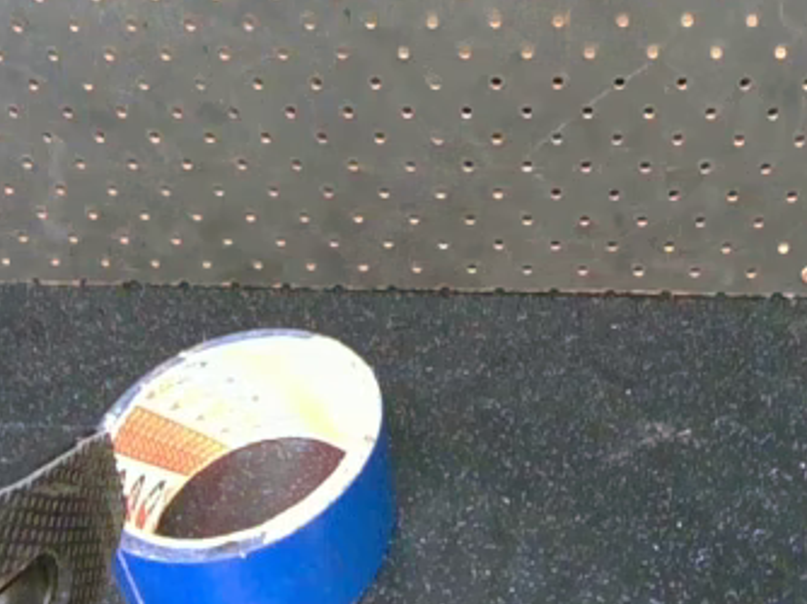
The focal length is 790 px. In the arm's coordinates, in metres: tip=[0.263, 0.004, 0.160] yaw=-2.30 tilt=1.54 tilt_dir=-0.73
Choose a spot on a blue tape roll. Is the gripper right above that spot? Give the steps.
Blue tape roll: at (281, 573)
Spot straight below the gripper: below the image
Offset right in the image ≈ -0.062 m
Offset up in the image ≈ 0.064 m
Image right, in the arm's axes = (cos(yaw), sin(yaw)) = (cos(-2.30), sin(-2.30)) = (-0.666, -0.746)
Image up, in the arm's axes = (-sin(yaw), cos(yaw)) = (0.746, -0.666)
Move = offset right × image right + offset up × image up = -0.062 × (-0.666, -0.746) + 0.064 × (0.746, -0.666) = (0.089, 0.004) m
Target = tip + move = (0.263, 0.004) + (0.089, 0.004) = (0.352, 0.008) m
Length of the move = √(0.089² + 0.004²) = 0.089 m
Lined up (within 0.02 m)? 0.089 ≥ 0.02, so no
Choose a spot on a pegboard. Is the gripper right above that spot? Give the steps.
Pegboard: at (738, 25)
Spot straight below the gripper: below the image
Offset right in the image ≈ 0.094 m
Offset up in the image ≈ 0.233 m
Image right, in the arm's axes = (cos(yaw), sin(yaw)) = (cos(-2.30), sin(-2.30)) = (-0.666, -0.746)
Image up, in the arm's axes = (-sin(yaw), cos(yaw)) = (0.746, -0.666)
Move = offset right × image right + offset up × image up = 0.094 × (-0.666, -0.746) + 0.233 × (0.746, -0.666) = (0.111, -0.225) m
Target = tip + move = (0.263, 0.004) + (0.111, -0.225) = (0.374, -0.221) m
Length of the move = √(0.111² + (-0.225)²) = 0.251 m
Lined up (within 0.02 m)? 0.251 ≥ 0.02, so no
